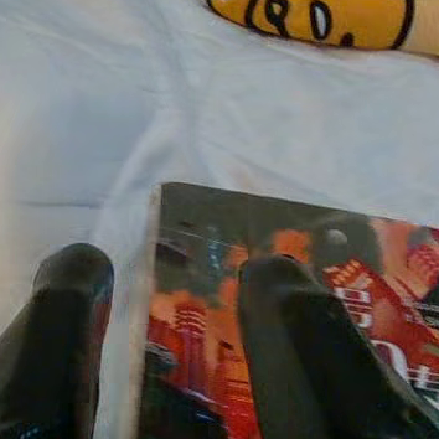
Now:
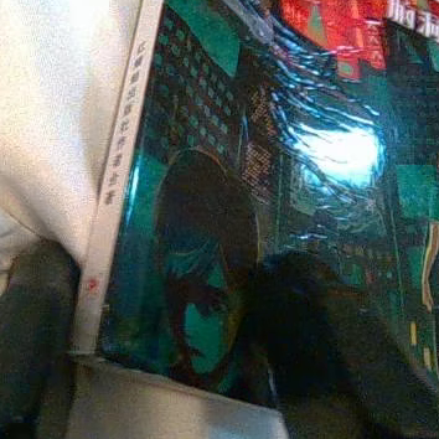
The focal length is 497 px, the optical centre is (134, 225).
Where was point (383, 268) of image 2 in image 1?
out of view
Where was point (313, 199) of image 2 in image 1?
out of view
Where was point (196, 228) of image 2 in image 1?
out of view
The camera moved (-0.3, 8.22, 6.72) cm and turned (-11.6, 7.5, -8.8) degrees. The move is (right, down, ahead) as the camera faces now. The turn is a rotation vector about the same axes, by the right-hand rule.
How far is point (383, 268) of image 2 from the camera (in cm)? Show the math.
In image 1: out of view, so can't triangulate
Depth ≈ 11.6 cm
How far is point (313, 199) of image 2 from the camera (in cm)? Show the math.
In image 1: out of view, so can't triangulate
Depth ≈ 11.4 cm
